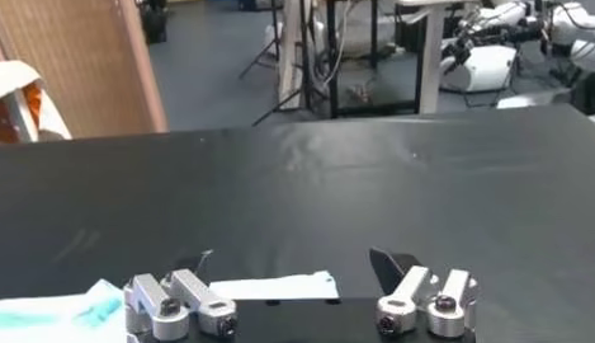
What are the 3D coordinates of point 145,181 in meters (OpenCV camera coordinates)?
(-0.188, 0.012, 0.504)

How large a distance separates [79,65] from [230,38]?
299.1 centimetres

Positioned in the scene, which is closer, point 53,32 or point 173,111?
point 53,32

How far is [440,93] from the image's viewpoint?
110.93 inches

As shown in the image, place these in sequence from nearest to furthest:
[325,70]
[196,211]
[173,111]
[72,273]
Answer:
[72,273]
[196,211]
[325,70]
[173,111]

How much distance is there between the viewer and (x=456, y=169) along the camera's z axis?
482 mm

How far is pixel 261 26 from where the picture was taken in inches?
195.74

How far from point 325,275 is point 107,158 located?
37.0 centimetres

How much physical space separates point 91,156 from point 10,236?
0.548 feet

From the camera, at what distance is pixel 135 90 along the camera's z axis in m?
1.99

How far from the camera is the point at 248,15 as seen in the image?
5.57m

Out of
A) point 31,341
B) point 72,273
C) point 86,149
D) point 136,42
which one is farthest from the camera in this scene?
point 136,42

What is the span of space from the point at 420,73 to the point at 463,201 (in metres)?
2.01

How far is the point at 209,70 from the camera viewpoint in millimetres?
3682

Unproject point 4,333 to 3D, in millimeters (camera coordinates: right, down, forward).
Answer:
(-220, 122, 302)

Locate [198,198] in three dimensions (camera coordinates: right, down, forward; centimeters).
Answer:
(-11.1, 3.0, 46.4)

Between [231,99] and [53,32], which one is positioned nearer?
[53,32]

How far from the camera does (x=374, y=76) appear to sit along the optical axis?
3.25m

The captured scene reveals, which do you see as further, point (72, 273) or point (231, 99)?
point (231, 99)

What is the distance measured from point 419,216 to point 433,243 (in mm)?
39

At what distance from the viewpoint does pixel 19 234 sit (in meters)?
0.43

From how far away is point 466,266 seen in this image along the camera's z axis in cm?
35.5

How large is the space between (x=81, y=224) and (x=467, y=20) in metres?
1.81
